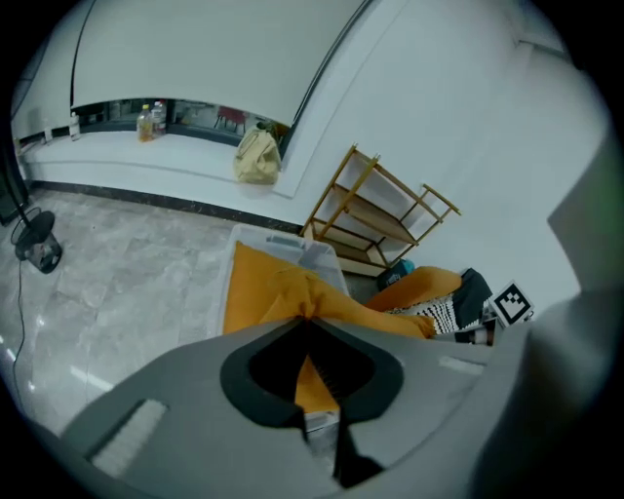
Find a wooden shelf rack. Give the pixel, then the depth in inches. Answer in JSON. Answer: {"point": [379, 210], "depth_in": 38.2}
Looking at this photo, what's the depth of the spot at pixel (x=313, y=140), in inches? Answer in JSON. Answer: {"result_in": 24.0}
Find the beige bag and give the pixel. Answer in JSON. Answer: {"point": [257, 156]}
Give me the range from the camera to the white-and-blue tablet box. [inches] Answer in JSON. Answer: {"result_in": null}
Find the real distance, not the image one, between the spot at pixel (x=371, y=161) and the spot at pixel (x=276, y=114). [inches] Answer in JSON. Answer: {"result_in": 23.6}
